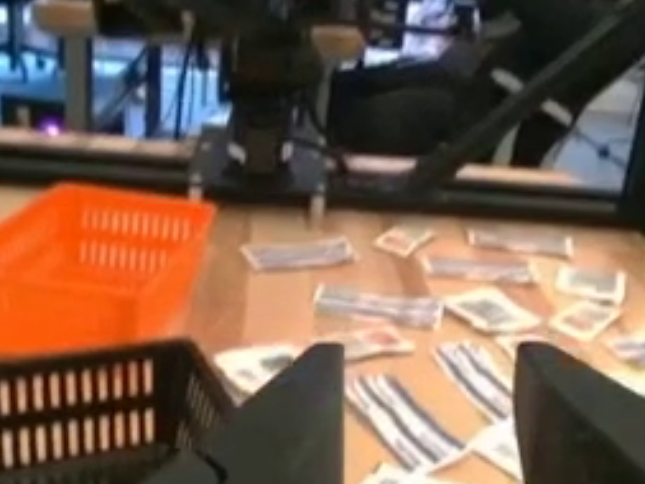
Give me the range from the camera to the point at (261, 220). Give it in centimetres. Approx. 71.2 centimetres.
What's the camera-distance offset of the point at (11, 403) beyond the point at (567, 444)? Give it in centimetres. Approx. 27.8 centimetres.
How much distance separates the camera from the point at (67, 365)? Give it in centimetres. Approx. 37.1 centimetres.
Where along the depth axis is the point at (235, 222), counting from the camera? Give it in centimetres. Approx. 70.1 centimetres.
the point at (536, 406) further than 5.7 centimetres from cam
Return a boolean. True
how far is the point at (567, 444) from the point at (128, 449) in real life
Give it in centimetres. Approx. 33.3 centimetres.
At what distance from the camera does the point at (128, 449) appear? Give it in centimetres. Approx. 38.8 centimetres.
